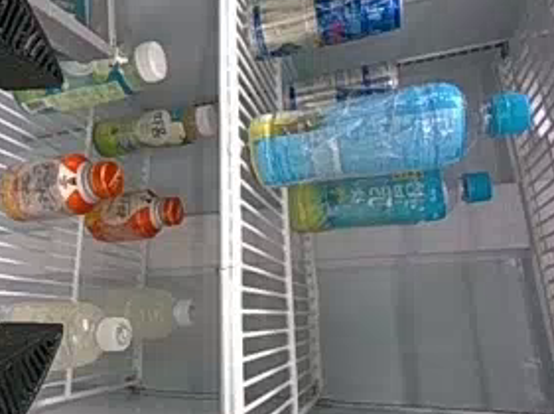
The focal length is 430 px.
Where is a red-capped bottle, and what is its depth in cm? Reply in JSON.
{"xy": [129, 219], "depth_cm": 55.8}
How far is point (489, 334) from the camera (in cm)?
53.5
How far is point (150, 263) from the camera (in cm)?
71.6
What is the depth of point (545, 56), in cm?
45.7
